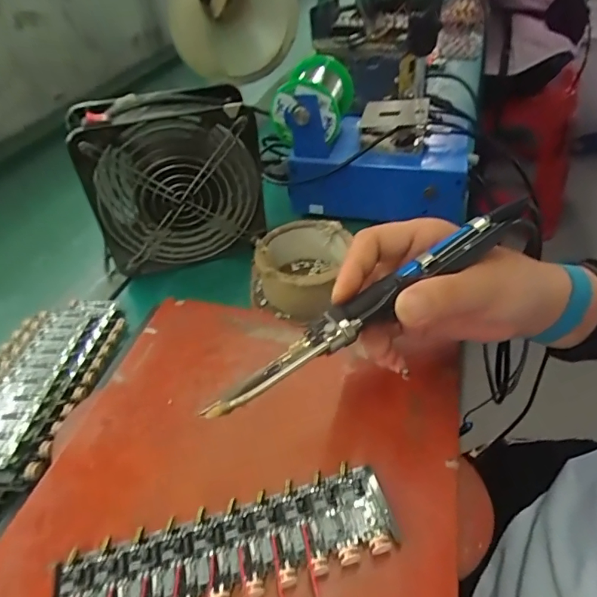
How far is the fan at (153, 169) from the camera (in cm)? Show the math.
Edge pixels: (74, 169), (257, 132)
Real size across the line of sight ≈ 17.1 cm
Size in the image = √((257 − 74)² + (169 − 132)²) = 187 px
Focal length ≈ 450 px
Distance = focal length × real size ÷ size in the image = 450 × 17.1 ÷ 187 = 41.1 cm
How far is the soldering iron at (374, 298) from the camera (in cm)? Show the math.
Edge pixels: (200, 411), (540, 237)
Real size across the line of sight ≈ 19.9 cm
Size in the image = √((540 − 200)² + (411 − 237)²) = 382 px
Distance = focal length × real size ÷ size in the image = 450 × 19.9 ÷ 382 = 23.4 cm
